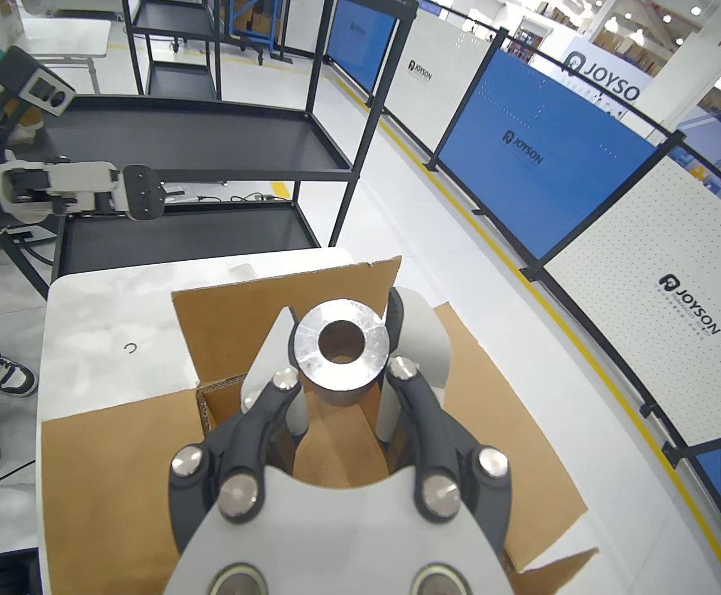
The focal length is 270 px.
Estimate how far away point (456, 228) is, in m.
2.134
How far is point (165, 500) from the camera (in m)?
0.212
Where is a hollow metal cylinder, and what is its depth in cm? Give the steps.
Pixel: (307, 347)
Edge pixels: (306, 313), (374, 381)
Apparent size = √((374 - 306)² + (381 - 313)²) = 96 px
Real size ≈ 3.7 cm
Distance = focal length · real size / apparent size = 270 · 3.7 / 96 = 10.4 cm
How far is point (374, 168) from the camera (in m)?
2.285
